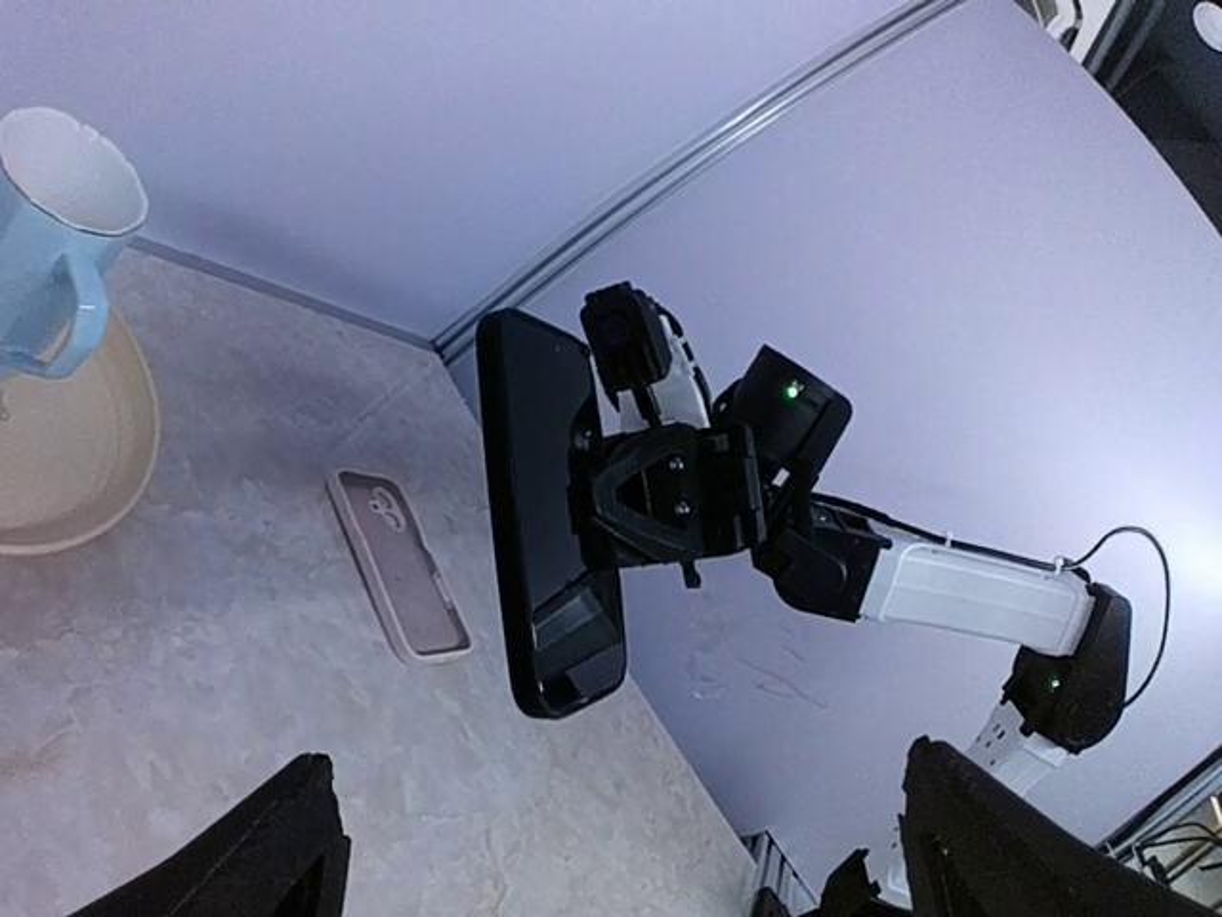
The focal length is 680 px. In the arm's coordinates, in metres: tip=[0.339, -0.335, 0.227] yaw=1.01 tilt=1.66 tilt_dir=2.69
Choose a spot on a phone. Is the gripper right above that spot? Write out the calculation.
Phone: at (550, 514)
Going straight down, the gripper lands: below the picture
Offset right in the picture: about -0.001 m
Offset up in the picture: about 0.154 m
Picture right, in the arm's axes = (cos(yaw), sin(yaw)) = (cos(1.01), sin(1.01)) = (0.532, 0.847)
Picture up, in the arm's axes = (-sin(yaw), cos(yaw)) = (-0.847, 0.532)
Move = offset right * picture right + offset up * picture up = -0.001 * (0.532, 0.847) + 0.154 * (-0.847, 0.532) = (-0.131, 0.081) m
Target = tip + move = (0.339, -0.335) + (-0.131, 0.081) = (0.208, -0.254) m
Distance to move = sqrt((-0.131)^2 + 0.081^2) = 0.154 m
Lined up (within 0.02 m)? 0.154 >= 0.02, so no
